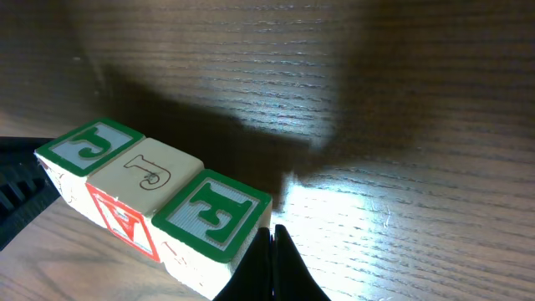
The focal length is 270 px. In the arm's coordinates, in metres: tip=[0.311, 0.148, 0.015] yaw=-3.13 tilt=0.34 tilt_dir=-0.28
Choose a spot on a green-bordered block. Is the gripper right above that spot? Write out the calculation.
Green-bordered block: pixel (209, 217)
Spot straight below the gripper: (284, 210)
Gap right in the image ≈ -0.017 m
Gap up in the image ≈ 0.014 m, ignoring height (the point only appears below the landing spot because of the viewpoint)
Image right, in the arm's axes = (cos(yaw), sin(yaw)) = (cos(-3.13), sin(-3.13)) = (-1.000, -0.012)
Image up, in the arm's axes = (-sin(yaw), cos(yaw)) = (0.012, -1.000)
Move = gap right · image right + gap up · image up = -0.017 · (-1.000, -0.012) + 0.014 · (0.012, -1.000) = (0.017, -0.014) m
Goal = tip + move = (0.311, 0.148) + (0.017, -0.014) = (0.328, 0.134) m
Distance to move = √(0.017² + (-0.014)²) = 0.022 m
Lined up (within 0.02 m)? 0.022 ≥ 0.02, so no
